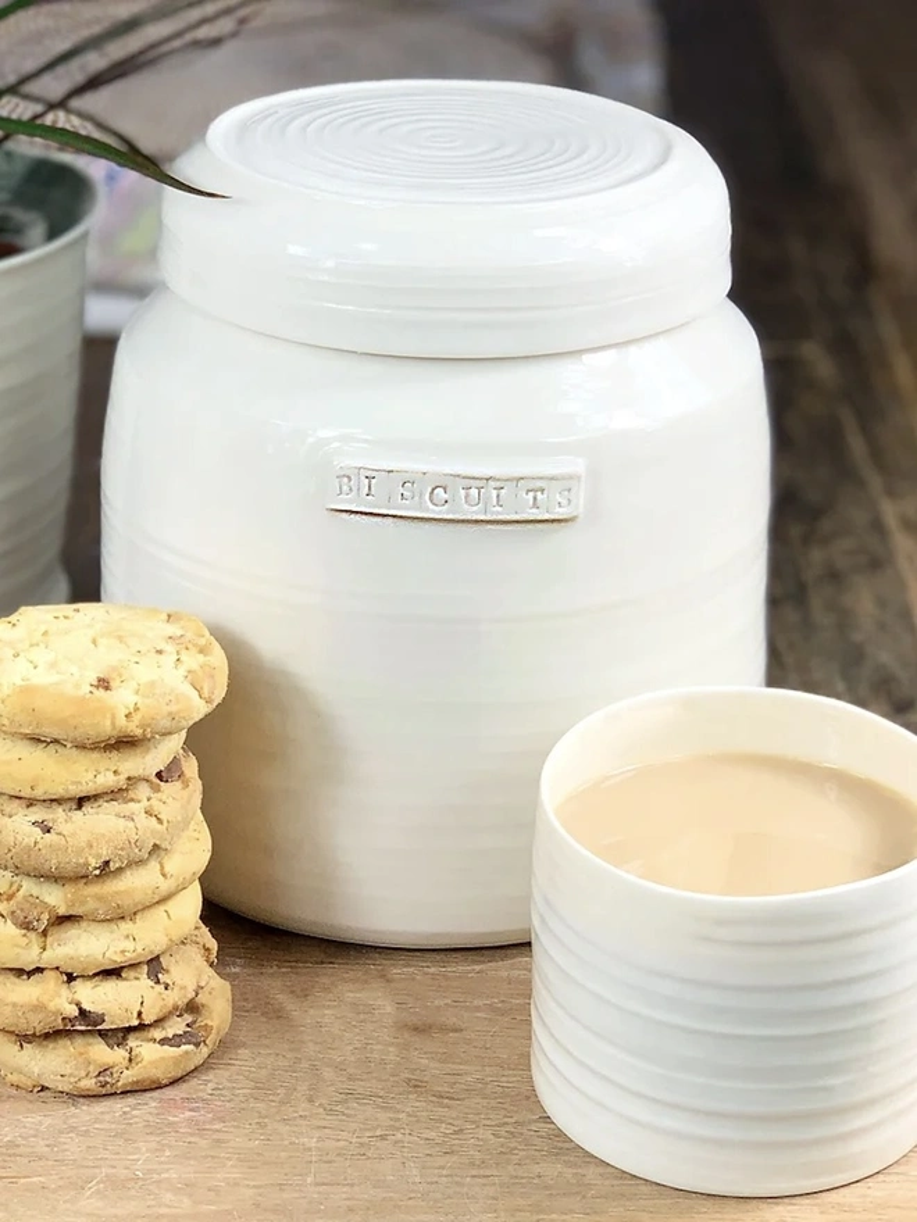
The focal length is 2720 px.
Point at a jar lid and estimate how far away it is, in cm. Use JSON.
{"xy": [448, 218], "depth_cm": 65.1}
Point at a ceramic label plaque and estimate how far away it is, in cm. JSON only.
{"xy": [459, 493], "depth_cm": 65.6}
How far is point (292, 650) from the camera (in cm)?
67.9
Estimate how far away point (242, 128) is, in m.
0.709
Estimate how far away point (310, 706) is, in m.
0.684
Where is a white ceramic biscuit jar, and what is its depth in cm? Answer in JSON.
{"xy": [436, 476], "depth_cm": 65.4}
